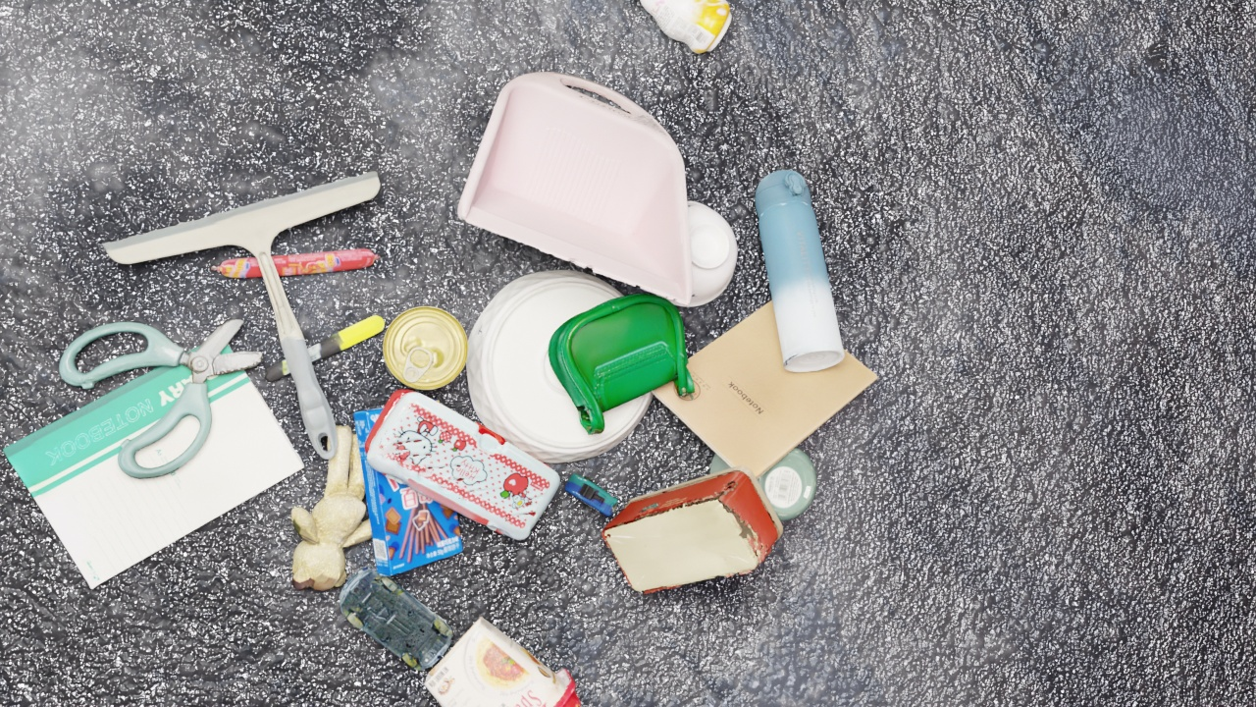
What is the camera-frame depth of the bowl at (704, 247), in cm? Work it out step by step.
Edges: (704, 204), (694, 306)
Physical span parallel to the image plane ≈ 11.1 cm
Span in pixels = √((704 - 694)² + (306 - 204)²) = 102 px
Focal length ≈ 900 px
Distance from the camera = focal length × physical span / span in pixels = 900 × 11.1 / 102 = 97.9 cm
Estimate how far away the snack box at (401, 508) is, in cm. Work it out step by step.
Edges: (376, 408), (402, 572)
Physical span parallel to the image plane ≈ 16.2 cm
Span in pixels = √((402 - 376)² + (572 - 408)²) = 166 px
Distance from the camera = focal length × physical span / span in pixels = 900 × 16.2 / 166 = 87.8 cm
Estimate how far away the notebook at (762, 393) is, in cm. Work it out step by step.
Edges: (722, 459), (849, 354)
Physical span parallel to the image plane ≈ 17.4 cm
Span in pixels = √((849 - 722)² + (459 - 354)²) = 165 px
Distance from the camera = focal length × physical span / span in pixels = 900 × 17.4 / 165 = 94.9 cm
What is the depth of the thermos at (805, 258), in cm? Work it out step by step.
Edges: (776, 170), (816, 370)
Physical span parallel to the image plane ≈ 22.0 cm
Span in pixels = √((816 - 776)² + (370 - 170)²) = 204 px
Distance from the camera = focal length × physical span / span in pixels = 900 × 22.0 / 204 = 97.1 cm
